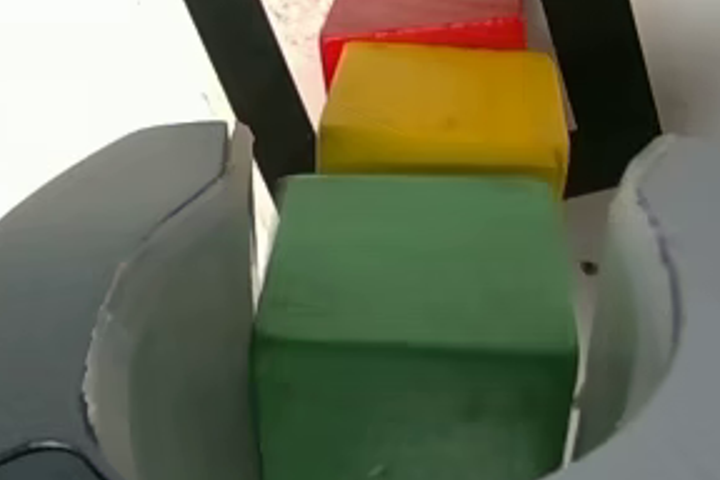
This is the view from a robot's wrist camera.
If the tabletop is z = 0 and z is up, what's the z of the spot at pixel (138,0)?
Around 0.0 cm
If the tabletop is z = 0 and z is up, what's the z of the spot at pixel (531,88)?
Around 6.0 cm
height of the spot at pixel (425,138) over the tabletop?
Around 7.8 cm
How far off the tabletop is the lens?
Around 22.5 cm
